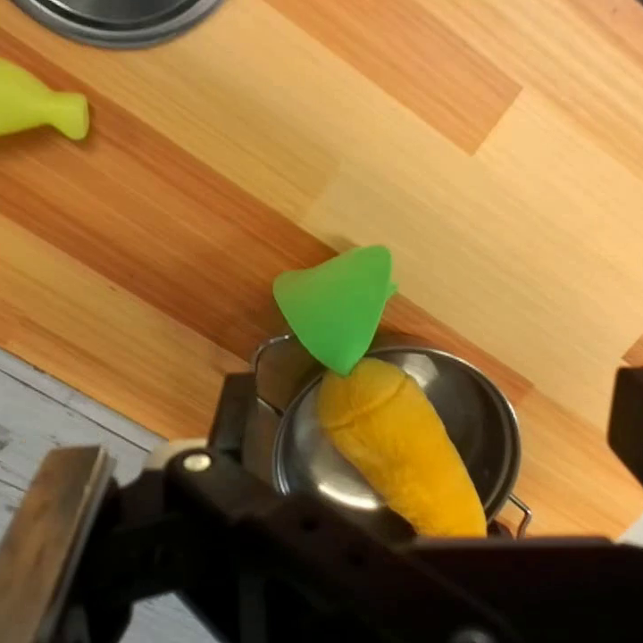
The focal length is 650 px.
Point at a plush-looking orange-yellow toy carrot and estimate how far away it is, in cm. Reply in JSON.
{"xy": [383, 427], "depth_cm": 24.9}
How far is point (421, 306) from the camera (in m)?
0.286
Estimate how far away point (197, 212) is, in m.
0.261
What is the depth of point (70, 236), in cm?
26.0
